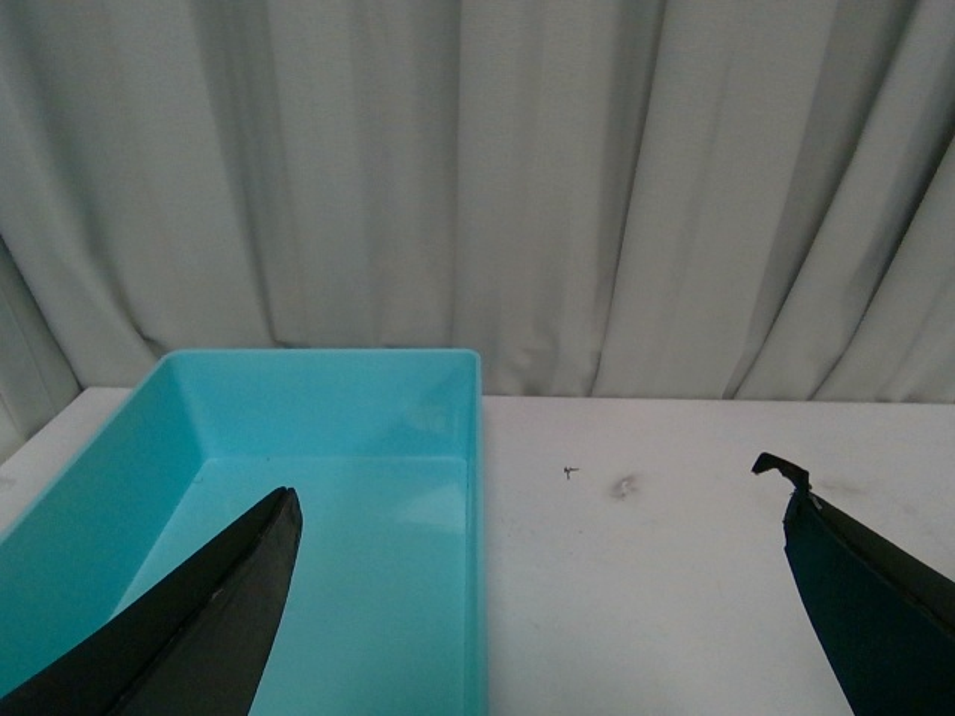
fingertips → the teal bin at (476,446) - 10.8 in
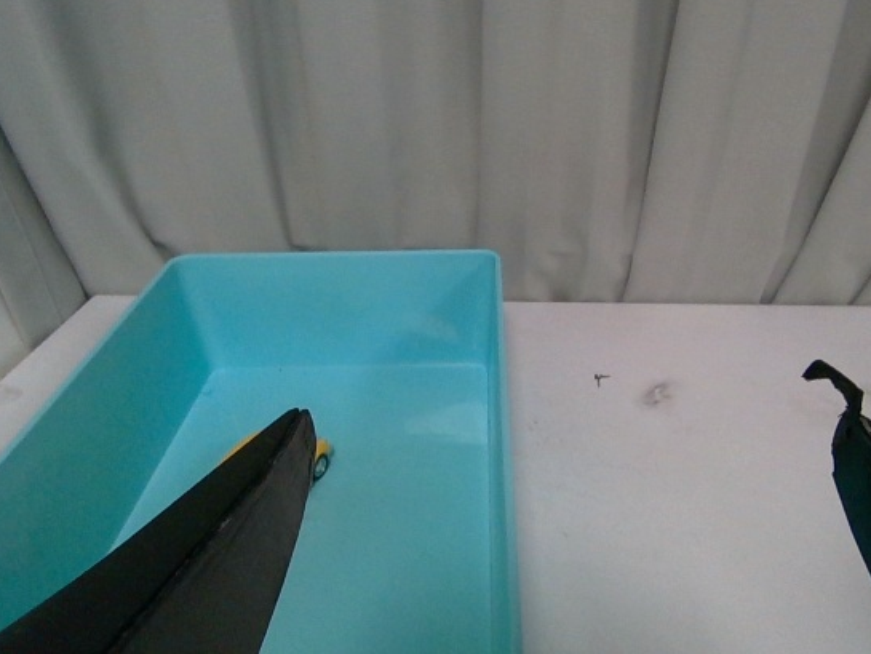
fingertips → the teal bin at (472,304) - 15.1 in
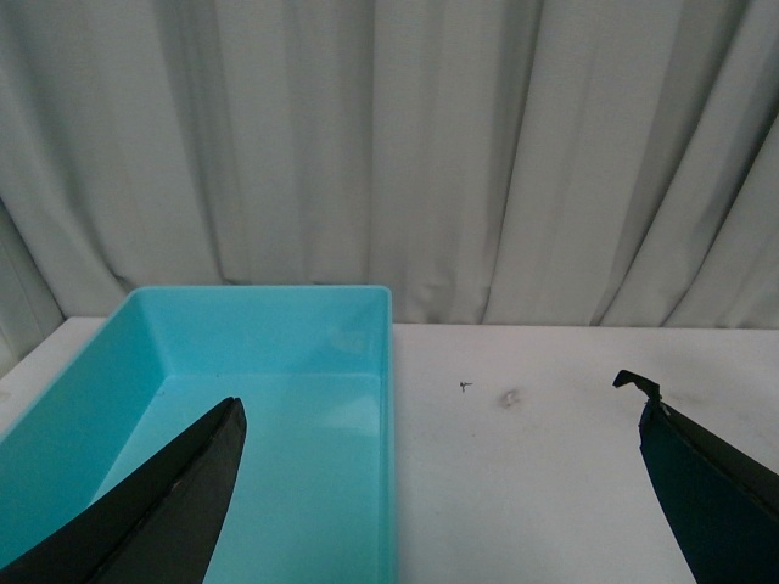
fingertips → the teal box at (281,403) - 15.2 in
